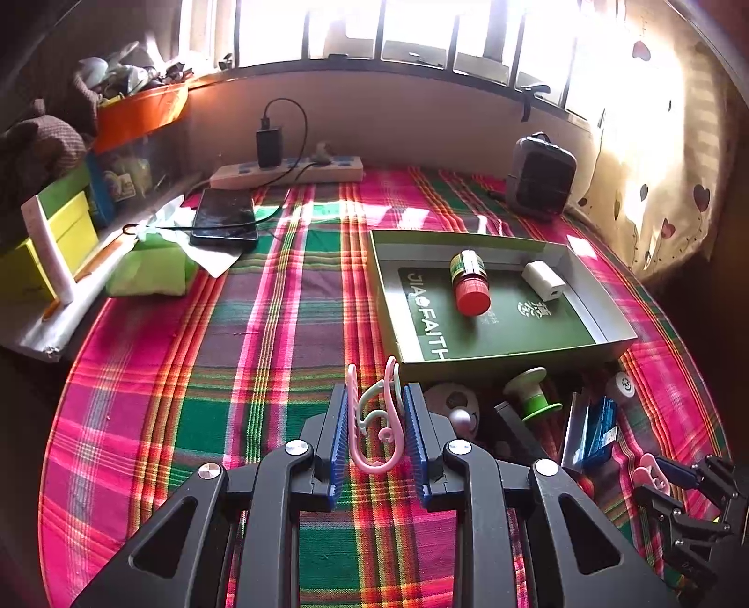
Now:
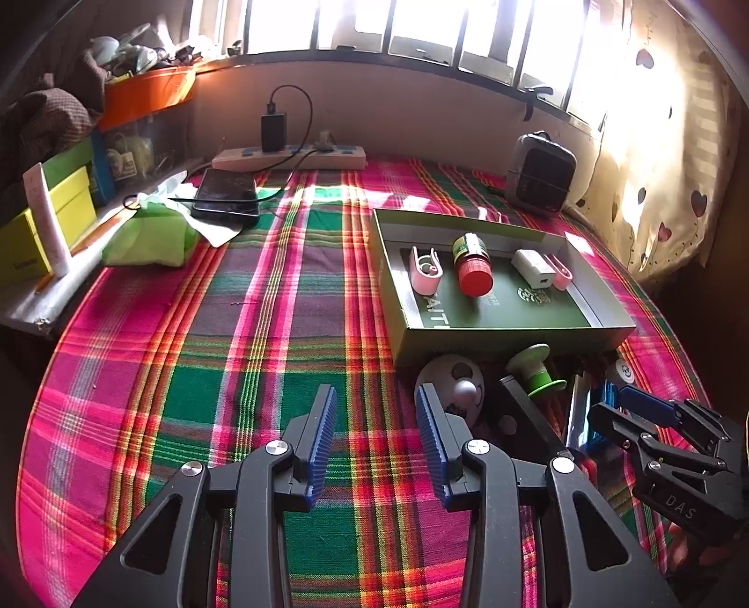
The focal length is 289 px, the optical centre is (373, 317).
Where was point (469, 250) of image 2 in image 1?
[466, 270]
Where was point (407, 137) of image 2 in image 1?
[405, 144]
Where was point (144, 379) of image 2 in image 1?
[155, 411]
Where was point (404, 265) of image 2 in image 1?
[402, 286]
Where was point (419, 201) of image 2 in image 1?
[418, 214]
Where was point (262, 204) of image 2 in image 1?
[261, 225]
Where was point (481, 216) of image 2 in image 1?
[481, 227]
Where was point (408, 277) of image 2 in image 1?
[406, 300]
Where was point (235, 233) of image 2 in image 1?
[235, 258]
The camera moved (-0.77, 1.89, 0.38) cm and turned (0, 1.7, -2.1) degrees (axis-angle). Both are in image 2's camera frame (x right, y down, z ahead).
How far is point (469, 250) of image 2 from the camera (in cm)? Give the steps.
Match in image 1: (466, 270)
Lens distortion: small
Without the rotation = (466, 270) rotated by (0, -1.7, 2.1) degrees = (458, 274)
Parallax in y = 274 - 250 = 24 px
Pixels from centre = 274 - 317 = -43 px
Depth = (focal length * move down - pixels from centre * move ahead) / parallax = (289 * 1.89 - (-43) * 0.38) / 24 = (546.21 - (-16.34)) / 24 = 562.55 / 24 = 23.4 cm
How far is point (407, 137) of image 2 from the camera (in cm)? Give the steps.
Match in image 1: (405, 144)
Lens distortion: too large to triangulate
Depth ≈ 49.2 cm
